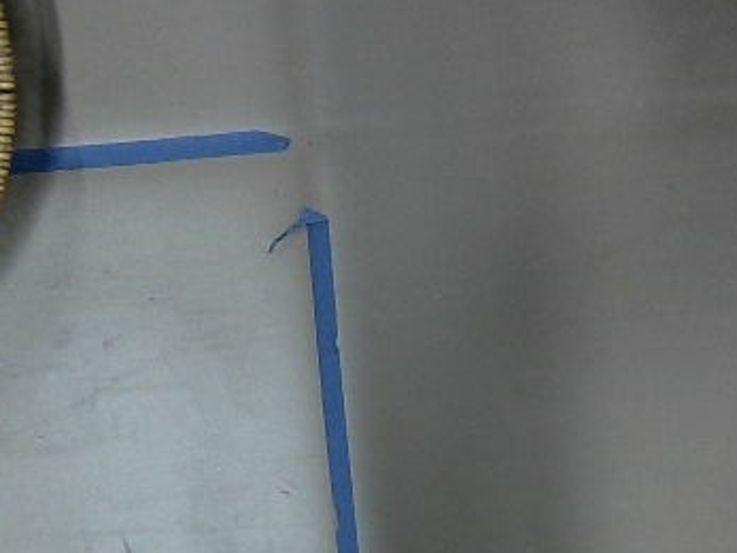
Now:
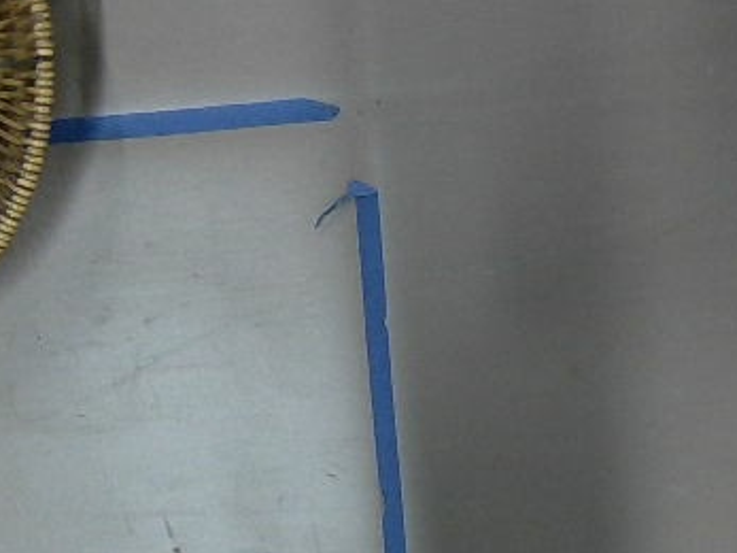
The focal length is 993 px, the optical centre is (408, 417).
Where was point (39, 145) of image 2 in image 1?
[0, 174]
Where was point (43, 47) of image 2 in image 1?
[5, 81]
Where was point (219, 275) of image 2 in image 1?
[176, 299]
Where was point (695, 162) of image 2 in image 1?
[628, 190]
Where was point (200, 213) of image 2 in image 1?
[157, 240]
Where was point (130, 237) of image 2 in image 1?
[89, 262]
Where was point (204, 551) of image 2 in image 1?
out of view
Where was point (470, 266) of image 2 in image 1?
[417, 290]
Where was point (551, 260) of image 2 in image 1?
[494, 283]
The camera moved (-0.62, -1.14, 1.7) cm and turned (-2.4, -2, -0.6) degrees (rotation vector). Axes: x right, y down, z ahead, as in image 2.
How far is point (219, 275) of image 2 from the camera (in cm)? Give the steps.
Match in image 1: (176, 299)
Lens distortion: small
Corrected for the turn = (176, 299) rotated by (2.4, 2, 0.6) degrees = (212, 255)
Disparity in y = 255 - 275 = -20 px
Pixels from centre = 255 - 417 = -162 px
Depth = (focal length * move down - pixels from centre * move ahead) / disparity = (993 * (-1.14) - (-162) * 1.7) / (-20) = (-1132.02 - (-275.4)) / (-20) = -856.62 / (-20) = 42.8 cm
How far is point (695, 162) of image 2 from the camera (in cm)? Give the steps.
Match in image 1: (628, 190)
Lens distortion: small
Corrected for the turn = (628, 190) rotated by (2.4, 2, 0.6) degrees = (670, 146)
Disparity in x = 670 - 695 = -25 px
Pixels from centre = 670 - 408 = 262 px
Depth = (focal length * move right - pixels from centre * move ahead) / disparity = (993 * (-0.62) - 262 * 1.7) / (-25) = (-615.66 - 445.4) / (-25) = -1061.06 / (-25) = 42.4 cm
